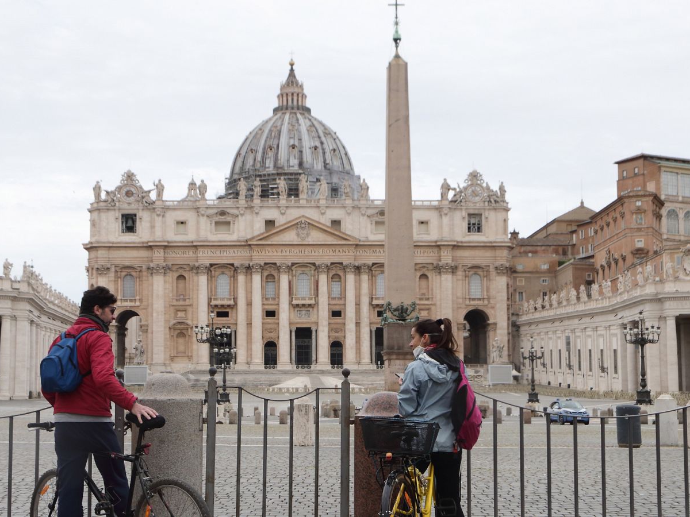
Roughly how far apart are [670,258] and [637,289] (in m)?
10.7

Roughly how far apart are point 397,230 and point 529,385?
4784 centimetres

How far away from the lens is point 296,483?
14.3 meters

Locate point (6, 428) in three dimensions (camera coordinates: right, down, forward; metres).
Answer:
(-9.25, 4.66, 26.23)

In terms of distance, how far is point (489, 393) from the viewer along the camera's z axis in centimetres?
5948

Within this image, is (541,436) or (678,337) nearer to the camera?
(541,436)

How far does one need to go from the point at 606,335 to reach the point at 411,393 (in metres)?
52.1

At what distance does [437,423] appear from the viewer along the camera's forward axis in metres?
7.99

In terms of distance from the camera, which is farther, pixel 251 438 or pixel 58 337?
pixel 251 438

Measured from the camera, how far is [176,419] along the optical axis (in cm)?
900

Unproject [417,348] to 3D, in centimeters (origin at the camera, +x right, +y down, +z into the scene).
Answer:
(63, 78, 839)

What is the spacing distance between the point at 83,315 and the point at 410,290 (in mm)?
19325

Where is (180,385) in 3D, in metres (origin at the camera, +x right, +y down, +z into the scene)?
(-1.56, 1.21, 9.15)

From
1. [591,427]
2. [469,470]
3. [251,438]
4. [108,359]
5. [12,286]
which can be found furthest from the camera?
[12,286]

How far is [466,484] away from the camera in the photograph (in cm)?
1480

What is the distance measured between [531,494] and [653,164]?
65440 millimetres

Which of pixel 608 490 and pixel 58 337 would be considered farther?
pixel 608 490

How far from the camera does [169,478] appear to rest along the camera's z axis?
27.6ft

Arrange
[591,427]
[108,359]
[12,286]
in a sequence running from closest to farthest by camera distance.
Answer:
1. [108,359]
2. [591,427]
3. [12,286]

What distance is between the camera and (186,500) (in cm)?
796

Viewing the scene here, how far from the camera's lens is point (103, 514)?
9.72 metres

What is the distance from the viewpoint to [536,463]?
17.4 m

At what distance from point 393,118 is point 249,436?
9.30 meters
